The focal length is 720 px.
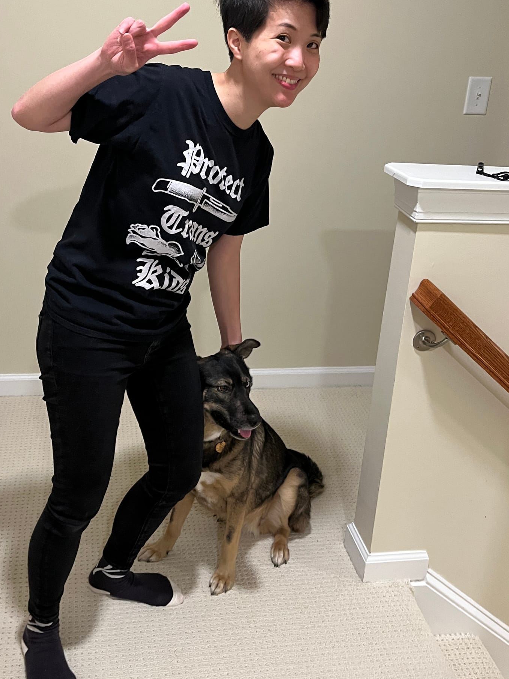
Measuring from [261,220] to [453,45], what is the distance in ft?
4.68

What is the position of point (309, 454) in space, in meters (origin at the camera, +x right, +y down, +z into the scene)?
(0.19, 0.40, 2.52)

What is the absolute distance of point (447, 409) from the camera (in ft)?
6.01

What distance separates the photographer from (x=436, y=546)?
1986 millimetres

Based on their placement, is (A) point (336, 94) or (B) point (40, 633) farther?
(A) point (336, 94)

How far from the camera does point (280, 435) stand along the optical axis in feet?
8.58

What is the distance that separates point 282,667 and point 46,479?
947mm

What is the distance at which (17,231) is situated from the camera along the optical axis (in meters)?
2.49

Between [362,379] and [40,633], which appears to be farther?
[362,379]

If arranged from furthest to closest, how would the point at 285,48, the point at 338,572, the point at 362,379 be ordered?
1. the point at 362,379
2. the point at 338,572
3. the point at 285,48

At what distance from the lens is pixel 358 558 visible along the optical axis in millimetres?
1995

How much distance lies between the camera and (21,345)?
267 centimetres

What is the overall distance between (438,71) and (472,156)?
1.15 ft

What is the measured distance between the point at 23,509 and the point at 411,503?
1096 mm

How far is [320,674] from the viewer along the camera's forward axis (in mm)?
1685

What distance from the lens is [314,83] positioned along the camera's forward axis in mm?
2480

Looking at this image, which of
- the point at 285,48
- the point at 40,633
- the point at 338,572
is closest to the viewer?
the point at 285,48

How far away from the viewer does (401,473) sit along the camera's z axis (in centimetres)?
189

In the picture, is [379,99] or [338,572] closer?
[338,572]

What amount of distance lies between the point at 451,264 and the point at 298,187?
105 cm

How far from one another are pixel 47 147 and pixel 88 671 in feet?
5.29

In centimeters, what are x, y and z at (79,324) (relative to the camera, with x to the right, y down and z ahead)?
(-32, -3, 132)

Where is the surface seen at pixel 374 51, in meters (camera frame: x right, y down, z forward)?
(0.42, -1.01, 2.49)
